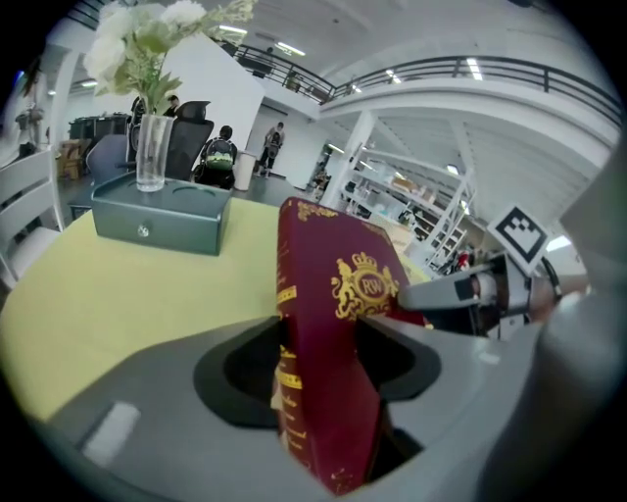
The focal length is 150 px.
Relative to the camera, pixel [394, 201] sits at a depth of 2.1 m.
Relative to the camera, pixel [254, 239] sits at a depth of 0.3 m.
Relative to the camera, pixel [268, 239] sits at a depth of 0.3 m.
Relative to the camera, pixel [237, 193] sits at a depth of 2.4 m.
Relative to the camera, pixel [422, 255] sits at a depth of 1.5 m.
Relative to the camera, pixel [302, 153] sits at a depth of 5.1 m.
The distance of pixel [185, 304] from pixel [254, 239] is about 0.2 m.
